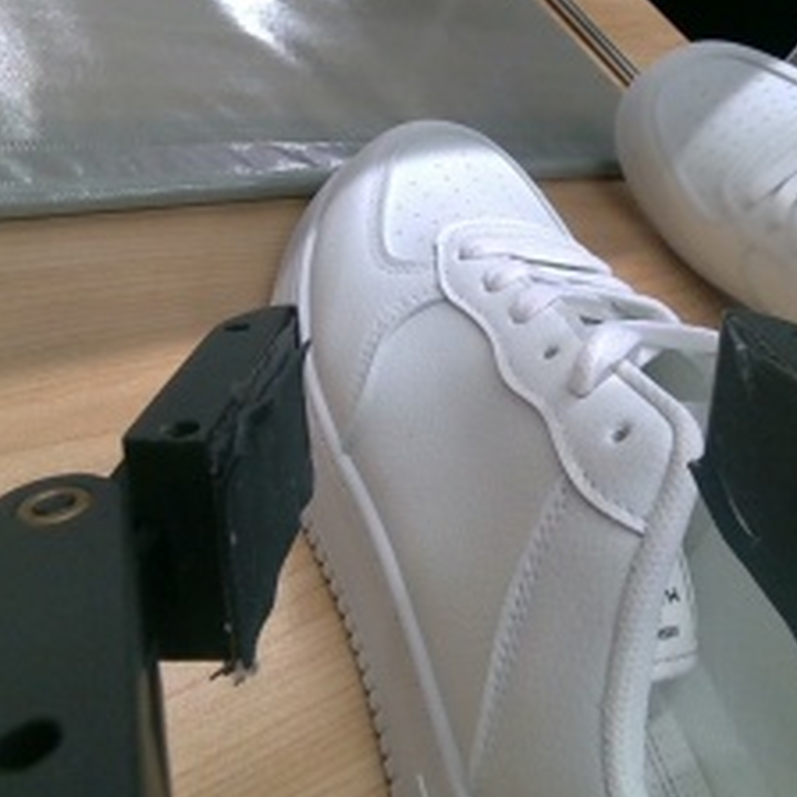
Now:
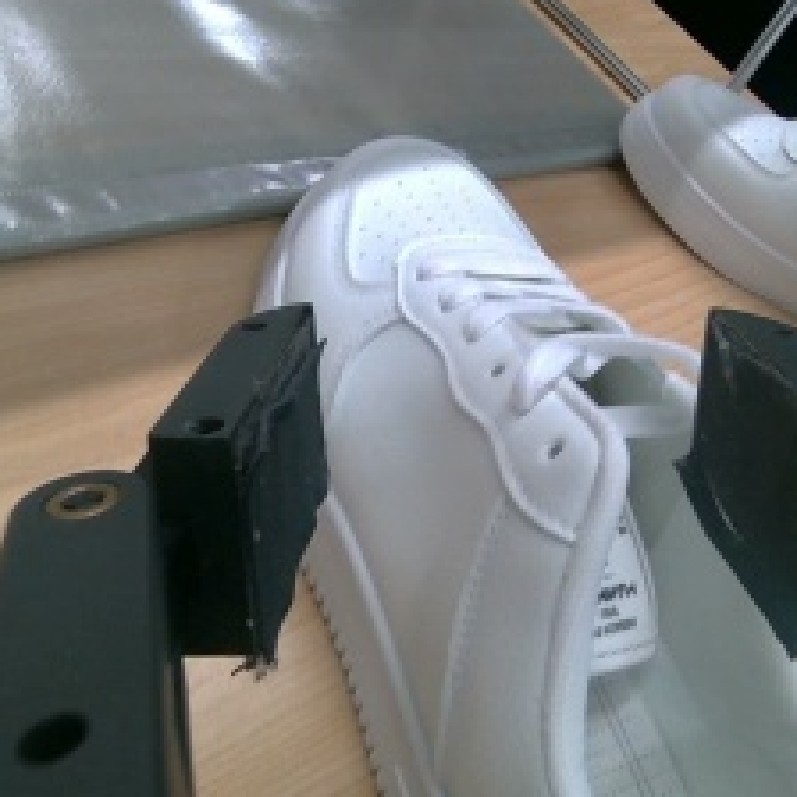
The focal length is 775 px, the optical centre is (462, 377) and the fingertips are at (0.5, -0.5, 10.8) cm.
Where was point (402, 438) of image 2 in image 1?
[442, 419]
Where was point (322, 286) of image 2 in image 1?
[356, 262]
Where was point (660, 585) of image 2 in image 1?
[699, 592]
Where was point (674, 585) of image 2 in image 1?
[712, 593]
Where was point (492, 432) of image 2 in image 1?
[548, 414]
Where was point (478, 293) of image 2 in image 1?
[525, 275]
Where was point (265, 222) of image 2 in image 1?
[289, 201]
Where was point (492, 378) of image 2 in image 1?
[546, 360]
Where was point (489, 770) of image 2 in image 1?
[536, 779]
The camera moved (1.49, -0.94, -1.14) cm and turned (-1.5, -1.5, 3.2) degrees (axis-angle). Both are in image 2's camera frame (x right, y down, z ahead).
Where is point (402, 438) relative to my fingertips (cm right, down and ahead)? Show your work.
Same point in image 1: (442, 419)
Lens distortion: small
Without the rotation = (442, 419) rotated by (1.5, 1.5, -3.2) degrees = (464, 399)
Disparity in x = 464 - 402 = 62 px
Pixels from centre = 464 - 462 = 2 px
Depth = (focal length * move right - pixels from centre * move ahead) / disparity = (775 * 1.49 - 2 * (-1.14)) / 62 = (1154.75 - (-2.28)) / 62 = 1157.03 / 62 = 18.7 cm
Right of the camera = (x - centre x) * depth / focal length = (402 - 462) * 18.7 / 775 = -1.4 cm
Down from the camera = (y - centre y) * depth / focal length = (438 - 377) * 18.7 / 775 = 1.5 cm
From the fingertips = (right, down, depth) - fingertips = (-1.4, 1.5, 18.7) - (0.5, -0.5, 10.8) = (-1.9, 2.0, 7.9) cm
Between the fingers? no
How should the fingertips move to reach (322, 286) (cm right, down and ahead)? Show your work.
Same point in image 1: (356, 262)
Lens distortion: small
Without the rotation = (356, 262) rotated by (1.5, 1.5, -3.2) degrees = (369, 247)
Disparity in x = 369 - 322 = 47 px
Pixels from centre = 369 - 462 = -93 px
Depth = (focal length * move right - pixels from centre * move ahead) / disparity = (775 * 1.49 - (-93) * (-1.14)) / 47 = (1154.75 - 106.02) / 47 = 1048.73 / 47 = 22.3 cm
Right of the camera = (x - centre x) * depth / focal length = (322 - 462) * 22.3 / 775 = -4.0 cm
Down from the camera = (y - centre y) * depth / focal length = (286 - 377) * 22.3 / 775 = -2.6 cm
From the fingertips = (right, down, depth) - fingertips = (-4.0, -2.6, 22.3) - (0.5, -0.5, 10.8) = (-4.5, -2.1, 11.5) cm
Between the fingers? no
